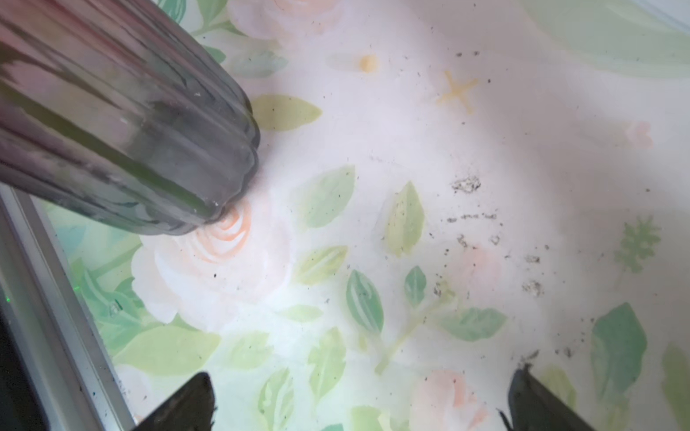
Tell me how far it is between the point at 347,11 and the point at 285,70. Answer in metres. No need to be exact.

Roughly 0.06 m.

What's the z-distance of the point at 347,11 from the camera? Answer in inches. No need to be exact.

It's about 8 in away.

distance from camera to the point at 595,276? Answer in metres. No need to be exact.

Looks like 0.17 m.

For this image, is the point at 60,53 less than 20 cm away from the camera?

Yes

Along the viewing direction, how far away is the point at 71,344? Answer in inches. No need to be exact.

Roughly 8 in.

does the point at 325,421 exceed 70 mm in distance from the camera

Yes

